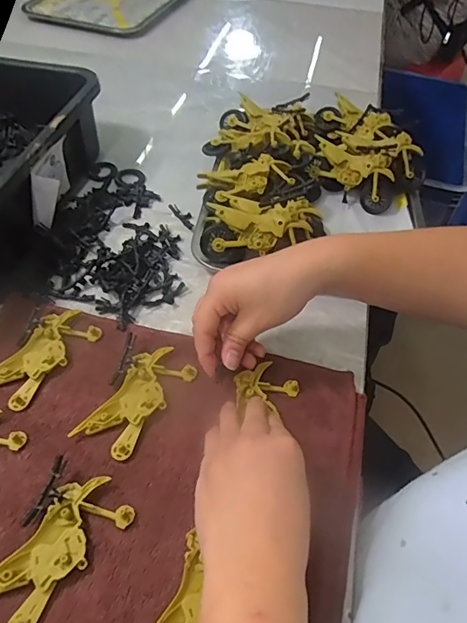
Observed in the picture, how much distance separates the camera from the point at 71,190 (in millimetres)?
565

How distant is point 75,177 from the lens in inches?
22.95

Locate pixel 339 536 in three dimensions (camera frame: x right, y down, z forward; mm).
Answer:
(77, 163, 323)

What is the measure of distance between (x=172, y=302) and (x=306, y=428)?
0.19 metres

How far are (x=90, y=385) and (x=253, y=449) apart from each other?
184 mm

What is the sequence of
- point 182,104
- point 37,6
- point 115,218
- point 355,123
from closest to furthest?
point 115,218, point 355,123, point 182,104, point 37,6

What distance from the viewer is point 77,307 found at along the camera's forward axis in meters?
0.45

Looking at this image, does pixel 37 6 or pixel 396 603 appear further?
pixel 37 6

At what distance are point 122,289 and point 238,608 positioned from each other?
314 millimetres

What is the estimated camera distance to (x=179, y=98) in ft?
2.38

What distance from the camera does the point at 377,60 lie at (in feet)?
2.85

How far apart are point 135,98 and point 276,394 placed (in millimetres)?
587

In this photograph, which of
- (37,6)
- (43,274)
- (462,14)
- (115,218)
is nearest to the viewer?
(43,274)

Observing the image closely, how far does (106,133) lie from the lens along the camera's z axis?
65.5 centimetres

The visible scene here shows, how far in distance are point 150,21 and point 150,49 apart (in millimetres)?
123

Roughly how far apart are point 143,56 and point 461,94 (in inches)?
27.55

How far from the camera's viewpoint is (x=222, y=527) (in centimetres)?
25.4

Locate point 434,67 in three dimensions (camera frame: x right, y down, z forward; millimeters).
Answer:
(741, -899, 1629)

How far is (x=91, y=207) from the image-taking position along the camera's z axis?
532 mm

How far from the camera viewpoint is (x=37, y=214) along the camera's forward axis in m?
0.48

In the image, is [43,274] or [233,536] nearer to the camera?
[233,536]

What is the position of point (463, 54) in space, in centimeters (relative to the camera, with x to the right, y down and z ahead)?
(80.3, -90.0, 154.2)
